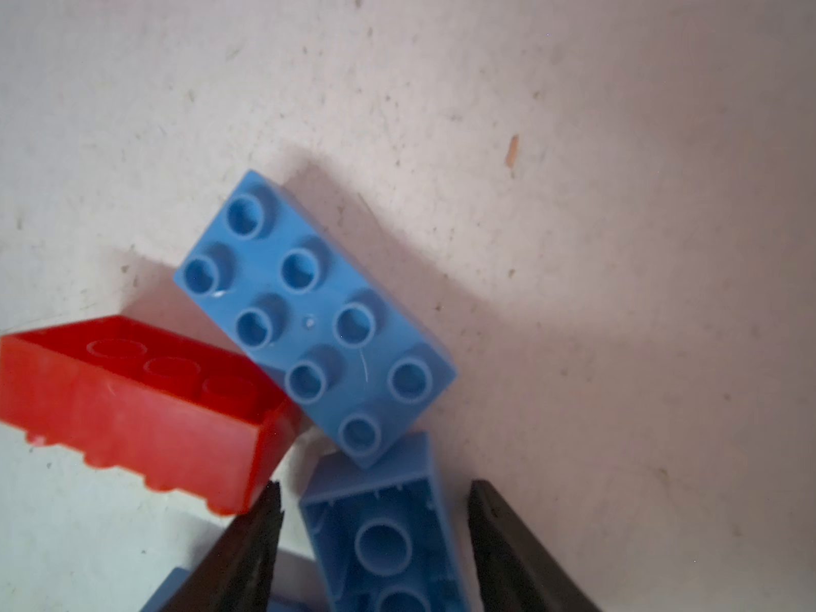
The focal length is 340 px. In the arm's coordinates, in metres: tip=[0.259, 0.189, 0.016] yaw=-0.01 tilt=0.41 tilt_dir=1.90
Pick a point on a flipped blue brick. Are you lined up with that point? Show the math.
Flipped blue brick: at (382, 534)
Where the gripper would land: (366, 500)
Offset right in the picture ≈ 0.005 m
Offset up in the picture ≈ 0.000 m
Picture right, in the arm's axes = (cos(yaw), sin(yaw)) = (cos(-0.01), sin(-0.01)) = (1.000, -0.010)
Picture up, in the arm's axes = (-sin(yaw), cos(yaw)) = (0.010, 1.000)
Move = offset right · picture right + offset up · picture up = 0.005 · (1.000, -0.010) + 0.000 · (0.010, 1.000) = (0.005, 0.000) m
New position = tip + move = (0.259, 0.189) + (0.005, 0.000) = (0.264, 0.189) m
Length of the move = √(0.005² + 0.000²) = 0.005 m
Lined up (within 0.02 m)? 0.005 < 0.02, so yes
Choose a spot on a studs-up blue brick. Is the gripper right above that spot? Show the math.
Studs-up blue brick: at (313, 317)
Where the gripper would land: (366, 500)
Offset right in the picture ≈ -0.010 m
Offset up in the picture ≈ 0.049 m
Picture right, in the arm's axes = (cos(yaw), sin(yaw)) = (cos(-0.01), sin(-0.01)) = (1.000, -0.010)
Picture up, in the arm's axes = (-sin(yaw), cos(yaw)) = (0.010, 1.000)
Move = offset right · picture right + offset up · picture up = -0.010 · (1.000, -0.010) + 0.049 · (0.010, 1.000) = (-0.010, 0.049) m
New position = tip + move = (0.259, 0.189) + (-0.010, 0.049) = (0.249, 0.238) m
Length of the move = √((-0.010)² + 0.049²) = 0.050 m
Lined up (within 0.02 m)? 0.050 ≥ 0.02, so no
